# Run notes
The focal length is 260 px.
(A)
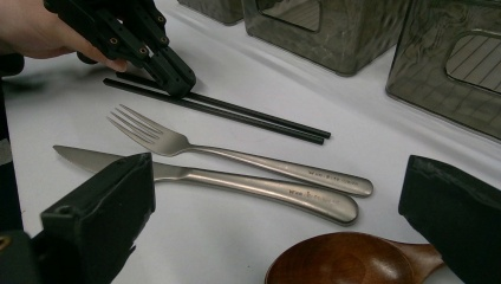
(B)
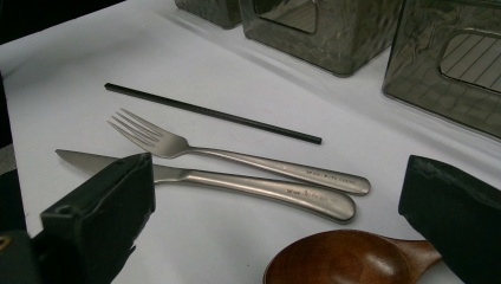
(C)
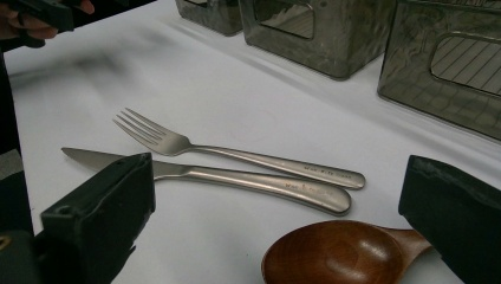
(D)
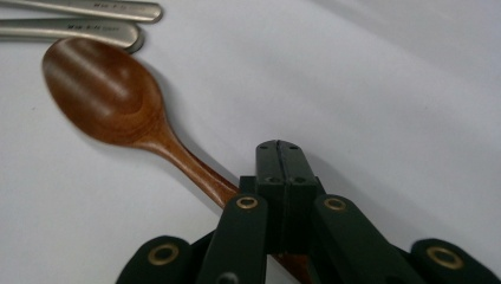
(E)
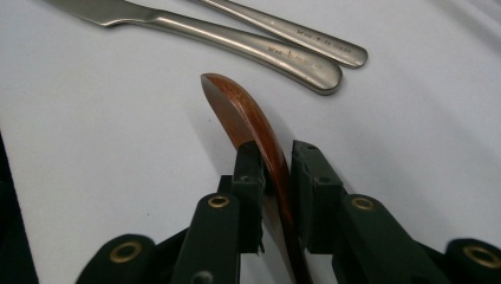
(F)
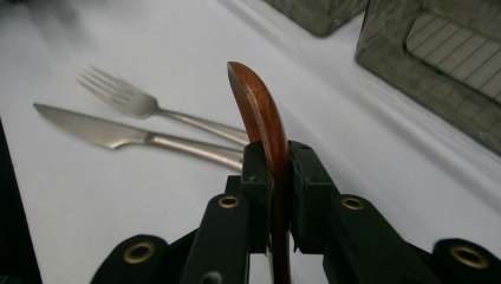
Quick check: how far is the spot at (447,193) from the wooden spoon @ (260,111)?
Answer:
0.128 m.
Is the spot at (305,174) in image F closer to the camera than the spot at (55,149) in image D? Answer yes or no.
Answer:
Yes.
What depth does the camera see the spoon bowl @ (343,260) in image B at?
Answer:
0.124 m.
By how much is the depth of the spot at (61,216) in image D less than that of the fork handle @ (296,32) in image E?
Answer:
0.024 m.
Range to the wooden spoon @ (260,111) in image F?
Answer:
0.090 m.
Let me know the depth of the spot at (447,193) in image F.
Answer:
0.145 m.
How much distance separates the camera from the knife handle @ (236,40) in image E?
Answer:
0.136 m.
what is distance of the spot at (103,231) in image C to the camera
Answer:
0.060 m.
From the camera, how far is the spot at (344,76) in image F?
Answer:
0.194 m.
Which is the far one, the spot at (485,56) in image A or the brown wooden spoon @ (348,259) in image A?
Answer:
The spot at (485,56) in image A.
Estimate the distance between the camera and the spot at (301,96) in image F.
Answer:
0.192 m.
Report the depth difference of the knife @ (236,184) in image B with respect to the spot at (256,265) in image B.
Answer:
0.032 m.
